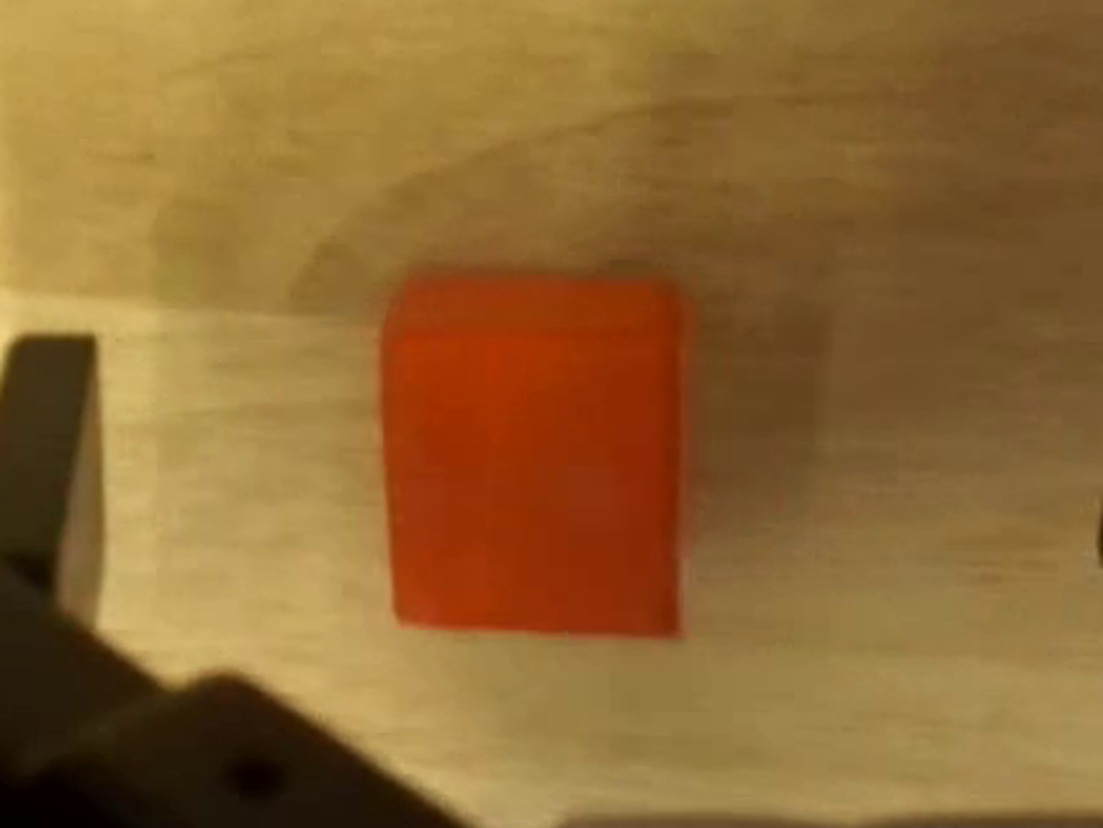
Measured across, the orange-red block comes to 27 millimetres.
